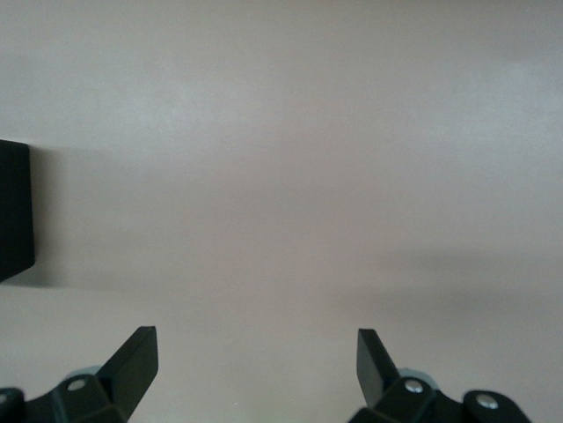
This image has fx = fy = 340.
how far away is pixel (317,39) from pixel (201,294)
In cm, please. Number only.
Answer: 46.8
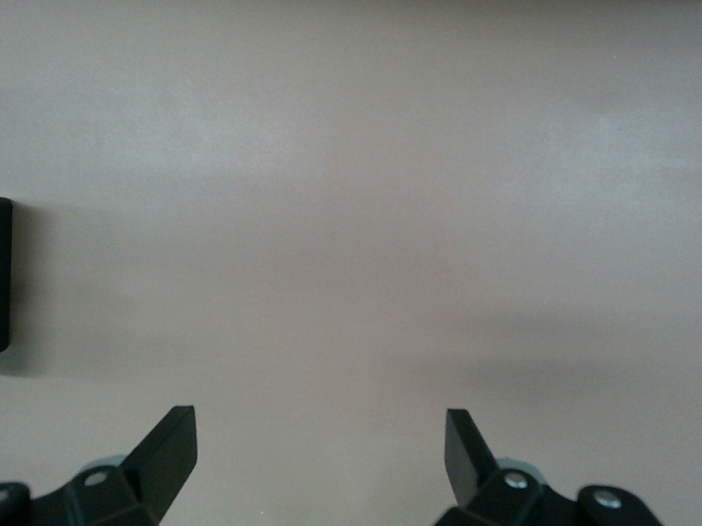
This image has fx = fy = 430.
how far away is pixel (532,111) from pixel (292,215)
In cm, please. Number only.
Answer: 34.7
